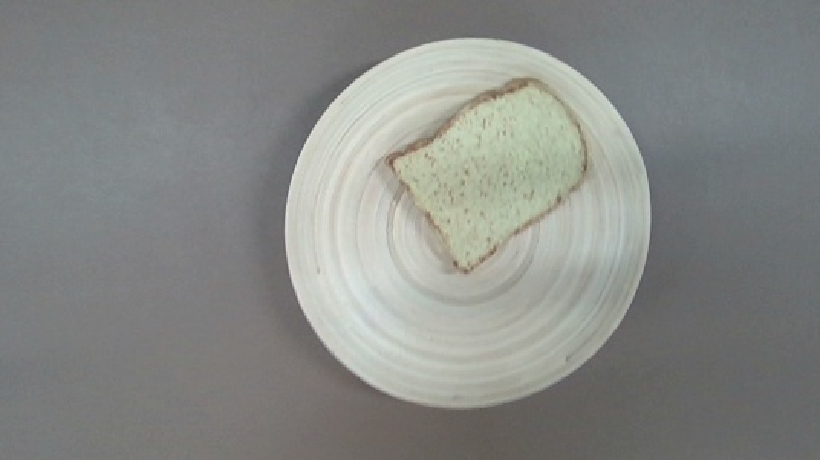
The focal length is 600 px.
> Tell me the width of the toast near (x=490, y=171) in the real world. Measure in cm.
About 14.0 cm across.
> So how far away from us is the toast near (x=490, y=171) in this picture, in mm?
The depth is 488 mm.
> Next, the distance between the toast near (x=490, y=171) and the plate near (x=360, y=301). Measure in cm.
I'd say 15.4 cm.
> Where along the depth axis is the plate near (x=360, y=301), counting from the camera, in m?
The plate near (x=360, y=301) sits about 0.512 m away.
